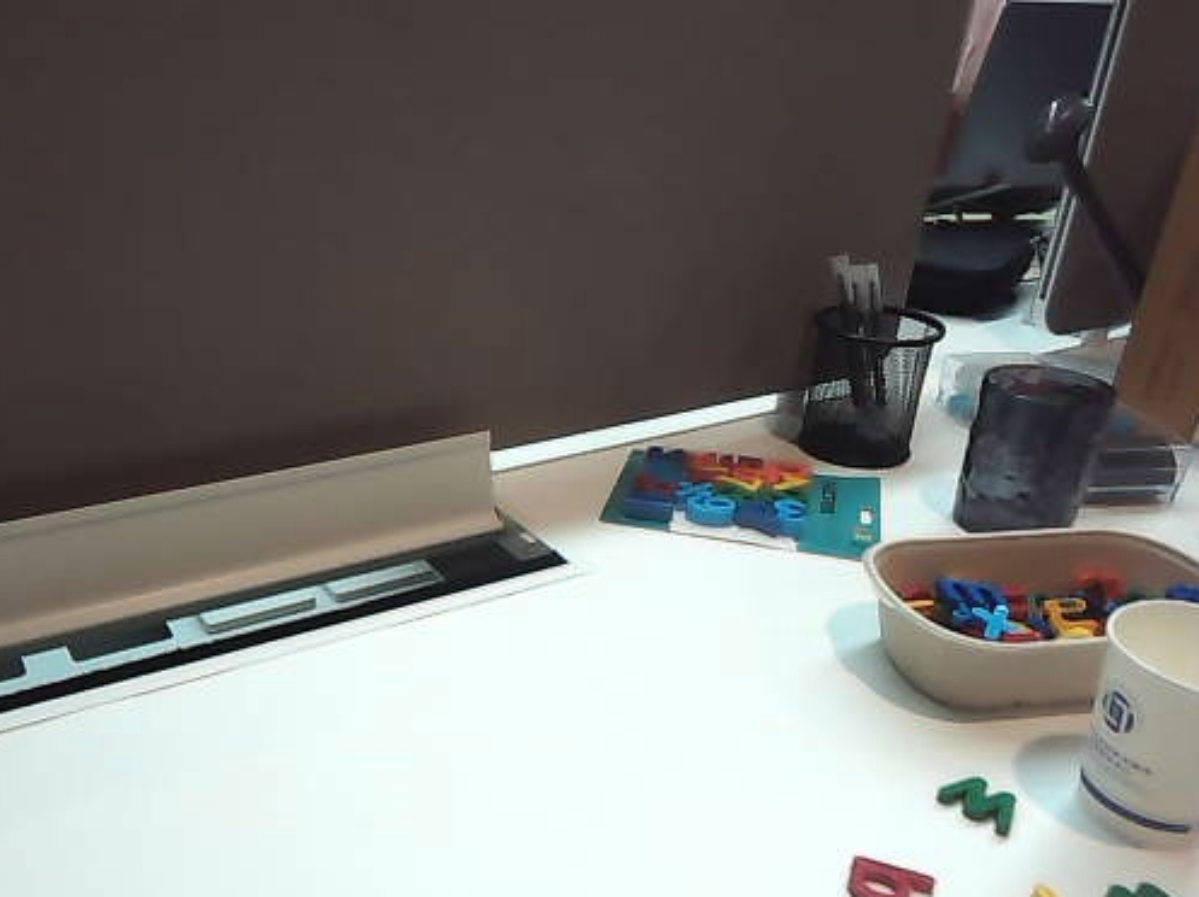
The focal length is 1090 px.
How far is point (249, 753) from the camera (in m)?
0.511
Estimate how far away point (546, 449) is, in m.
0.828
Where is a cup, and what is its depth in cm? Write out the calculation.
Position in the image: (1151, 770)
Edges: (1151, 601), (1151, 845)
Span in pixels = 845 - 601 = 244 px
Real span: about 10.4 cm
Depth = focal length * real span / span in pixels = 1090 * 10.4 / 244 = 46.5 cm
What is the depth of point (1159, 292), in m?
0.842
